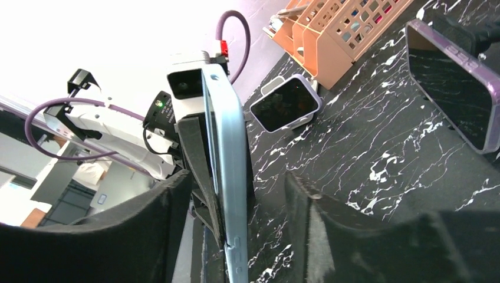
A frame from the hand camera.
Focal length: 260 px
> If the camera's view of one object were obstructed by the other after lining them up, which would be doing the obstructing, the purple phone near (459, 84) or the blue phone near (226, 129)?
The blue phone
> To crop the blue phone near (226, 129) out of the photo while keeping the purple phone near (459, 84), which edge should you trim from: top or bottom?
Bottom
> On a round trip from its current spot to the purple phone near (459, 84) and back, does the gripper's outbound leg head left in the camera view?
No
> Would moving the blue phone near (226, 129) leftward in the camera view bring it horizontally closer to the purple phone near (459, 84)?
No
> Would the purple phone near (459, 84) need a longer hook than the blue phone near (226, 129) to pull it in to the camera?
Yes
